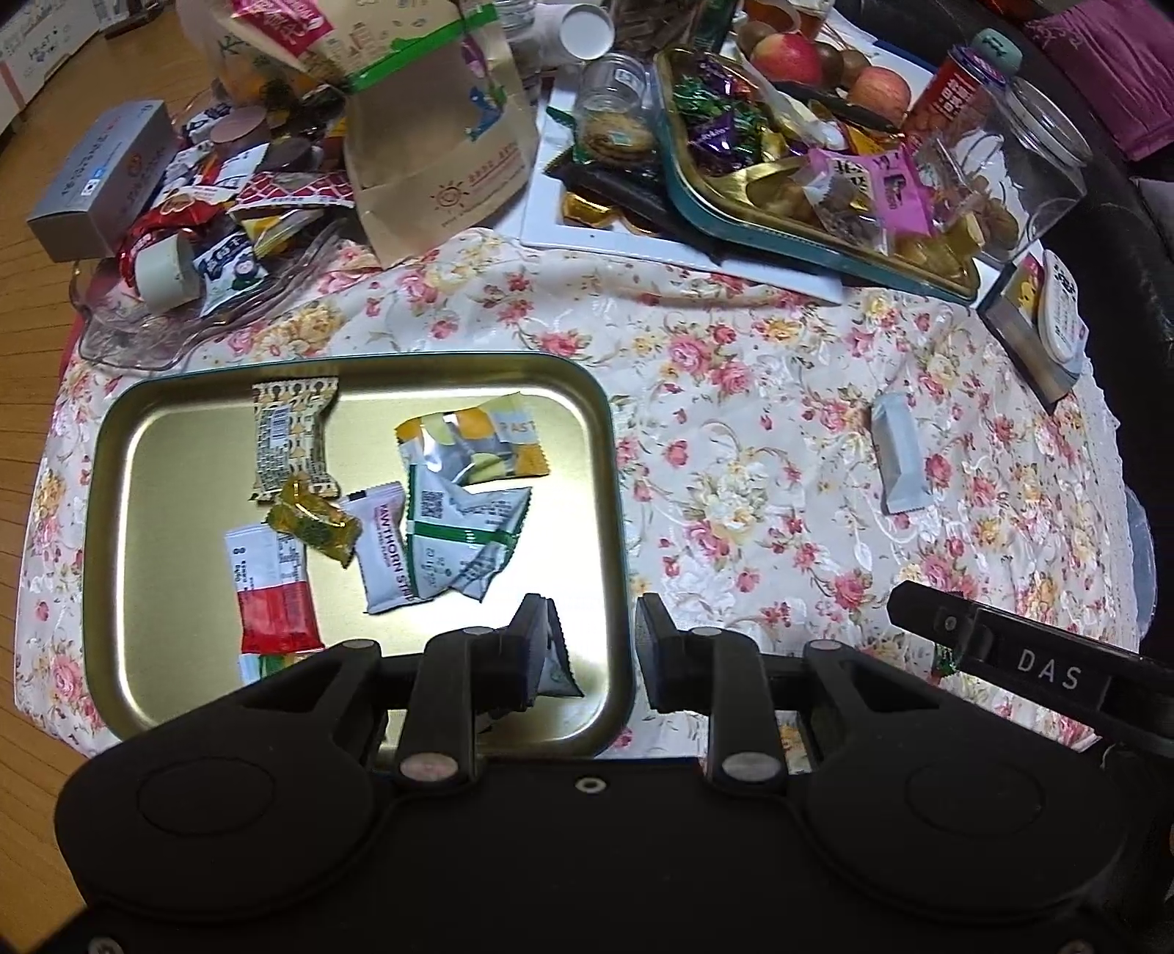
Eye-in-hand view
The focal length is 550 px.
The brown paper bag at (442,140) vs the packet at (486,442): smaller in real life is the packet.
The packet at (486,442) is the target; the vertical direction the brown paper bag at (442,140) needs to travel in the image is down.
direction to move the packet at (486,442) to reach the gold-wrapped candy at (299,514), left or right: left
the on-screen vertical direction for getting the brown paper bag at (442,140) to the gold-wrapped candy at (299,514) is down
